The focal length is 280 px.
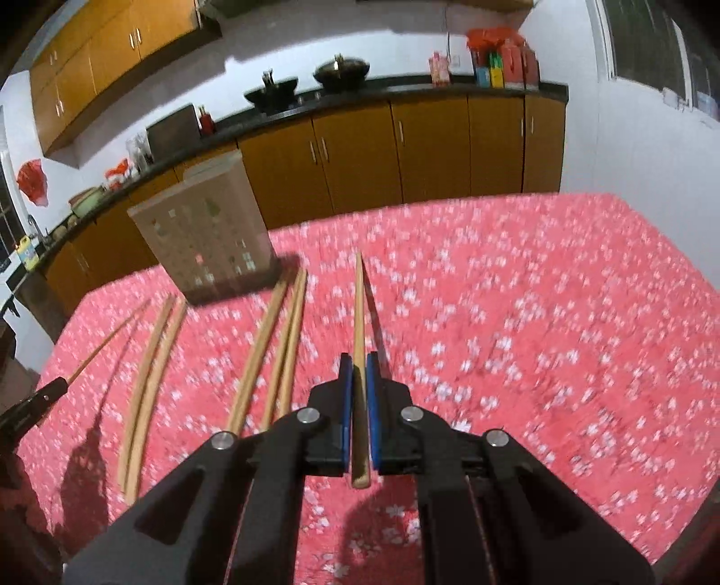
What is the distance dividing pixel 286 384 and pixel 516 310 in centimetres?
20.4

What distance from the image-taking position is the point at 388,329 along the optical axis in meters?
0.23

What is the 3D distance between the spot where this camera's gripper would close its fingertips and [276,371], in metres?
0.11

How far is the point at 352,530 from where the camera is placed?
0.12m

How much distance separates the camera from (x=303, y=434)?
0.07 m

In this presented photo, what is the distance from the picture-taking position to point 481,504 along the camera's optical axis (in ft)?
0.18

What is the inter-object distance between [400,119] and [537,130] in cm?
87.8

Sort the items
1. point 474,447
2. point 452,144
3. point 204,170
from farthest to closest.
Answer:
point 452,144 → point 204,170 → point 474,447

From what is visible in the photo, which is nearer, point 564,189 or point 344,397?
point 344,397

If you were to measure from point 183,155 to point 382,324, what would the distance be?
143.5cm

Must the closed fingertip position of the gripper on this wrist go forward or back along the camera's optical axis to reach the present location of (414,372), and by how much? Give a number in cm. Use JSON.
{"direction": "forward", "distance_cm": 6.6}

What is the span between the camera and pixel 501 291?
0.784 ft

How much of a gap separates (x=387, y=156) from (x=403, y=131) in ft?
0.52

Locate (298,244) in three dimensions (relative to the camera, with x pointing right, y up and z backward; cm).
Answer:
(-8.1, 6.5, -35.9)

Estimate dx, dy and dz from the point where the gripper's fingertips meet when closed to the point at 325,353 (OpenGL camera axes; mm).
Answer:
(-29, -13, -94)

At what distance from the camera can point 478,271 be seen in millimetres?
266

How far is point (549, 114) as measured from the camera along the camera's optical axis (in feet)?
3.63

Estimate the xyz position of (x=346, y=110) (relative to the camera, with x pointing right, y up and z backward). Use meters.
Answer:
(-0.060, 0.858, -1.088)

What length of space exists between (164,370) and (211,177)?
0.20 meters

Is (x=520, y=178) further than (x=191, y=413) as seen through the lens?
Yes

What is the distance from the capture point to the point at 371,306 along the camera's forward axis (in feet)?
0.84

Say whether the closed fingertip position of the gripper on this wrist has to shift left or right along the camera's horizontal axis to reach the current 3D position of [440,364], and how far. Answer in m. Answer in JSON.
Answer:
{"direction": "right", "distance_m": 0.060}

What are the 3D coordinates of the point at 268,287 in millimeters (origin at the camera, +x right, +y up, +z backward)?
(-103, 7, -304)

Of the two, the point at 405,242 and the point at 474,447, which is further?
the point at 405,242

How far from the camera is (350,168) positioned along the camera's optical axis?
4.240 ft

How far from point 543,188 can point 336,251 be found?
1807mm

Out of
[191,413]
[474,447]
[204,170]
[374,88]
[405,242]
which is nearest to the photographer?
[474,447]
